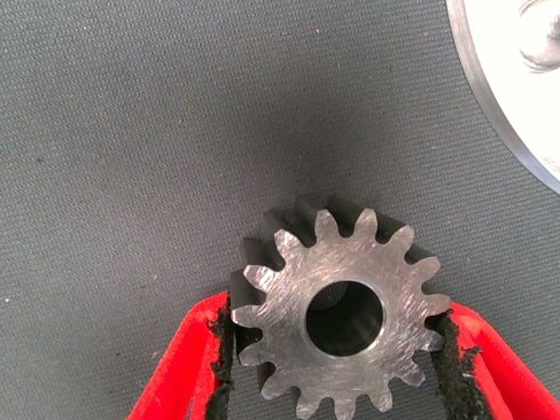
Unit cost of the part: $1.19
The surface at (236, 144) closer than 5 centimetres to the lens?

no

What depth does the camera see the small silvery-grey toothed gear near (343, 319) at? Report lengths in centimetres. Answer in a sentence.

It's about 9.6 centimetres away.

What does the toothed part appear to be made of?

Bare metal, likely steel

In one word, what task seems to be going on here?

Grasping

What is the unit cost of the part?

$1.19

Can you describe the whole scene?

A toothed part with a round hole through its middle sits between two red gripper fingers with dark, worn-looking pads. Below it is a dark grey, finely textured surface. Part of a round, shiny silver object shows at the top right edge.

